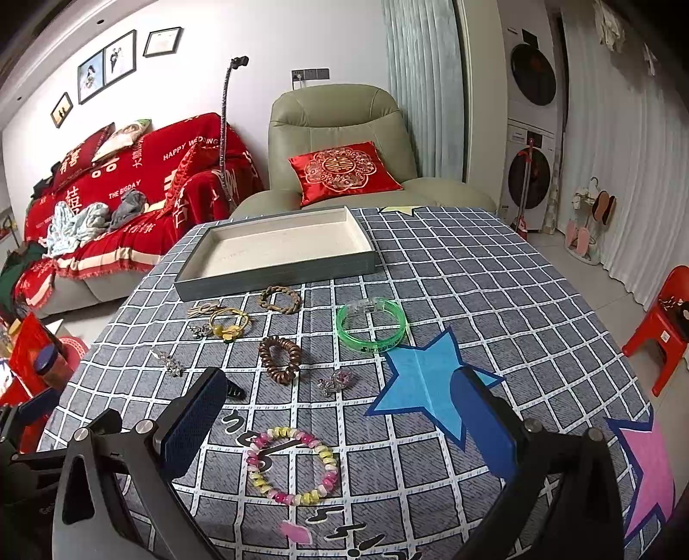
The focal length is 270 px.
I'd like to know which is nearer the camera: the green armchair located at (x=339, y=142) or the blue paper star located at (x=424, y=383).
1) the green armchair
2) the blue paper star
2
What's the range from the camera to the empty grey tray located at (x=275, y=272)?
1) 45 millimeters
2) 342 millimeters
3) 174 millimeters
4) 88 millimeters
2
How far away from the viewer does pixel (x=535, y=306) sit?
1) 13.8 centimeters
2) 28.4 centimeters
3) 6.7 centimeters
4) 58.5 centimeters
2
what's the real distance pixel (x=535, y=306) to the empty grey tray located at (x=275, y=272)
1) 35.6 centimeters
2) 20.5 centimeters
1
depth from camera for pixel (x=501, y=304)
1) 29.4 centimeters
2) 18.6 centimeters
1
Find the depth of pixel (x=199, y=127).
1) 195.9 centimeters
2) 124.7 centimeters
2
